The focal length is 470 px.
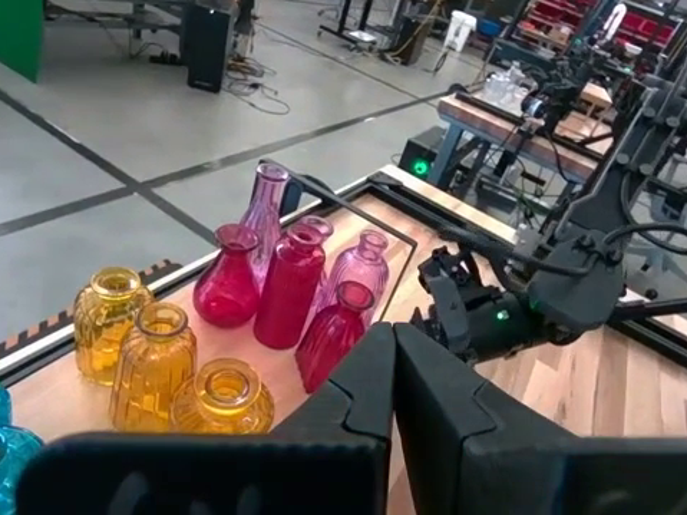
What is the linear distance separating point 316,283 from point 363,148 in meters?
3.101

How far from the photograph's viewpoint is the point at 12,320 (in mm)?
1469

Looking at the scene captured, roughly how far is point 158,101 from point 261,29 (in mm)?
2668

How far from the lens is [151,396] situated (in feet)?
1.126

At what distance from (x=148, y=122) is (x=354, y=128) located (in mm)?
1590

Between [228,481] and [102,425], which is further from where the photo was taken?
[102,425]

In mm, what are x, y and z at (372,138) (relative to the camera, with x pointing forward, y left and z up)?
(3645, -227, 931)

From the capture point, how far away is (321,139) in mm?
3347

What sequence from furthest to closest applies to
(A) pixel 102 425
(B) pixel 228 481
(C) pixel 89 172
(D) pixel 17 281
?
(C) pixel 89 172
(D) pixel 17 281
(A) pixel 102 425
(B) pixel 228 481

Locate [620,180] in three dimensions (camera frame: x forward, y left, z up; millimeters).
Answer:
(444, -270, 75)

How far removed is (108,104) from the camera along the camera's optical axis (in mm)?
2843

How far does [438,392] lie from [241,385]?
27.3 cm

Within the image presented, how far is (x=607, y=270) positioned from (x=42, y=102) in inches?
121.19

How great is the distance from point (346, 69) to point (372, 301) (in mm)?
5045

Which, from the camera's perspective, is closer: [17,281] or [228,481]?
[228,481]

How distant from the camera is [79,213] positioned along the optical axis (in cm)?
197.1

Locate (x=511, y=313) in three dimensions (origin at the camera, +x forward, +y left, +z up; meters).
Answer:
(0.411, -0.150, -0.050)

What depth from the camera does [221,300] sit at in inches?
18.39

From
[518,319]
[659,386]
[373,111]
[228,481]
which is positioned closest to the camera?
[228,481]

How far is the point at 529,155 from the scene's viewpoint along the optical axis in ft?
5.766

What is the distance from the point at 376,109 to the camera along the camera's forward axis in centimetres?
429.0

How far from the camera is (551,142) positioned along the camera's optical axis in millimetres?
1731

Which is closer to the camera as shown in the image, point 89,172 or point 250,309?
point 250,309
